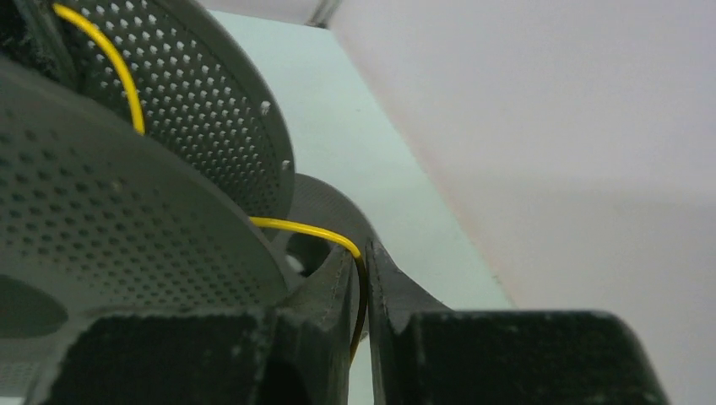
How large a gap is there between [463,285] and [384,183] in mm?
208

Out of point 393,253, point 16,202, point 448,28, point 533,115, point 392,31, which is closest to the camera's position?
point 16,202

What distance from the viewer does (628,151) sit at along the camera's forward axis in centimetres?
51.4

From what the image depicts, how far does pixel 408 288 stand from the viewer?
9.3cm

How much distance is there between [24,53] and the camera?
0.352 ft

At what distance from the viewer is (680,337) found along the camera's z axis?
0.526m

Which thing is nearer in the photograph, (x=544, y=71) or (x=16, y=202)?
(x=16, y=202)

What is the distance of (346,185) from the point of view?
0.545 metres

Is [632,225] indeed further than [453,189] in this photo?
No

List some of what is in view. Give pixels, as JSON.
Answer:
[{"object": "yellow cable", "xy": [305, 230]}]

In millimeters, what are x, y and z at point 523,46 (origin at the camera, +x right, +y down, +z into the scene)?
(257, -250, 572)

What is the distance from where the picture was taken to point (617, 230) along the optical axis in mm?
545

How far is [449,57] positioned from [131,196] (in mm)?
668

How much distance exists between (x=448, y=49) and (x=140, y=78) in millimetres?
625

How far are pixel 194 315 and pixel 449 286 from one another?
558mm

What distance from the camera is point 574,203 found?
575 mm

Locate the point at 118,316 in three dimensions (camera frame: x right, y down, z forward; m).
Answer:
(-0.023, 0.011, 0.035)

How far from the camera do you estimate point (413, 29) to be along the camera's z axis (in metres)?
0.686
